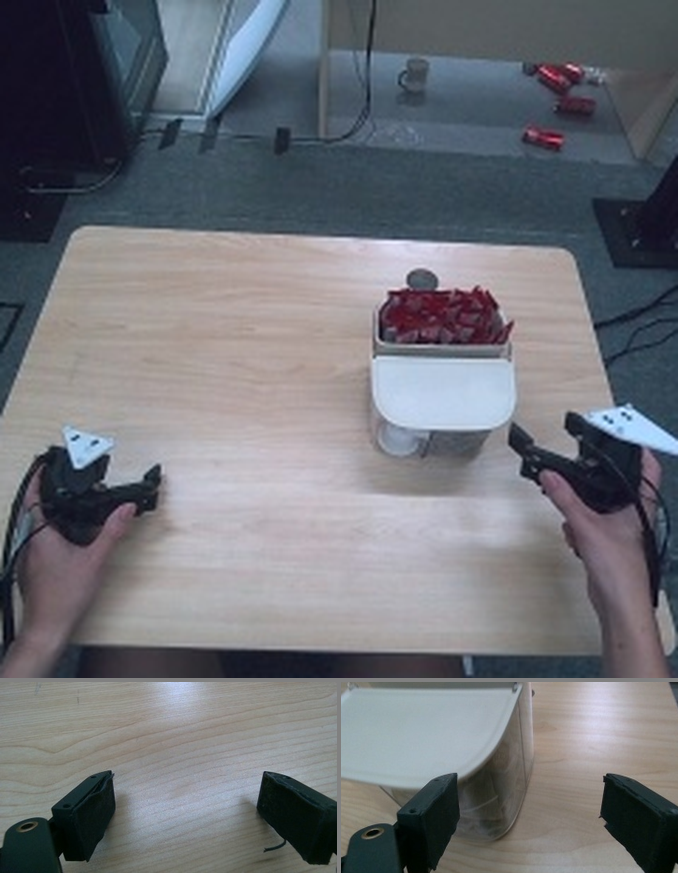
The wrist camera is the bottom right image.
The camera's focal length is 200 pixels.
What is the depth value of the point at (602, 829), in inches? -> 8 in.
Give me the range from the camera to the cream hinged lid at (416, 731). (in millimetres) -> 144 mm.
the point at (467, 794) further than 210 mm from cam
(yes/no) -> No.
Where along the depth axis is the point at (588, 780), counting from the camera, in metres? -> 0.23 m.
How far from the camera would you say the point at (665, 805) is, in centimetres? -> 7 cm.
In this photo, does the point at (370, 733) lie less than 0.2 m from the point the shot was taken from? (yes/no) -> Yes.
